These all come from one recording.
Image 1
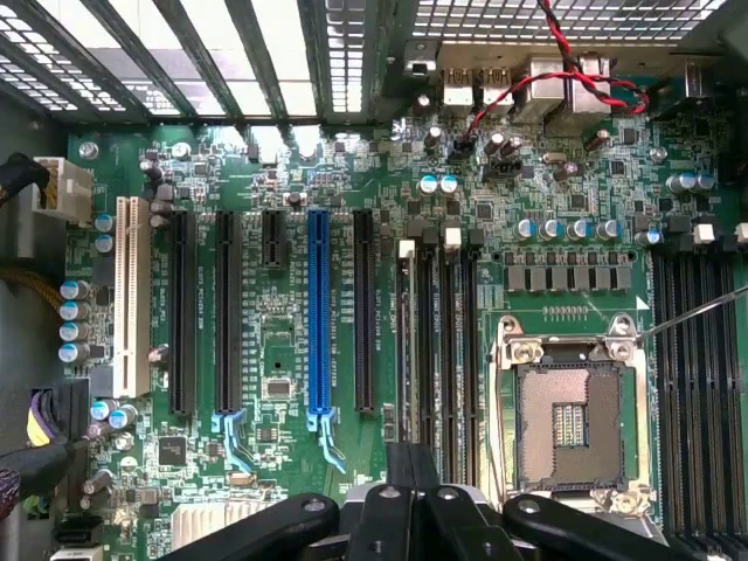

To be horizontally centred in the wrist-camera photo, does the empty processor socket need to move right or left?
left
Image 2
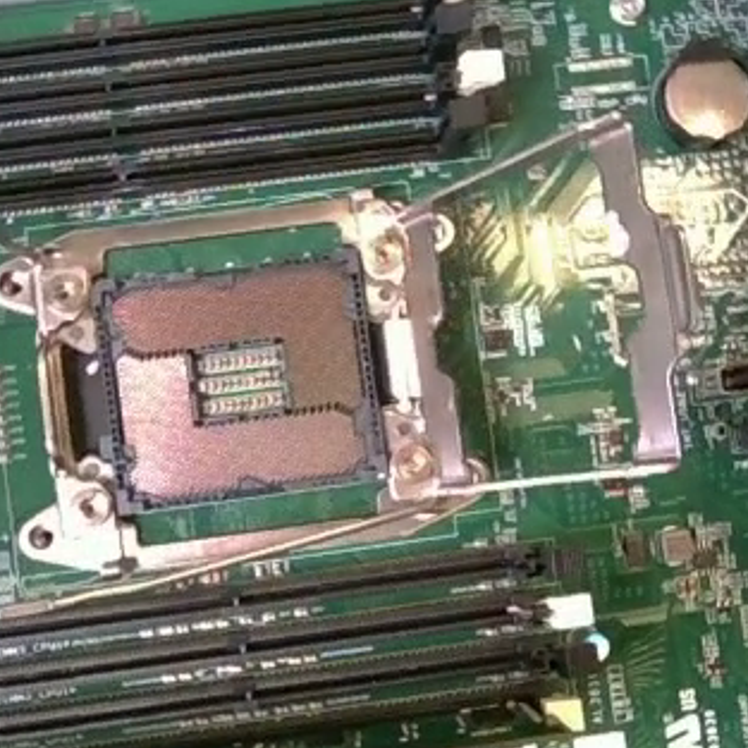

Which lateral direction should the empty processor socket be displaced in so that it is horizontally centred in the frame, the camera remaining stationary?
right
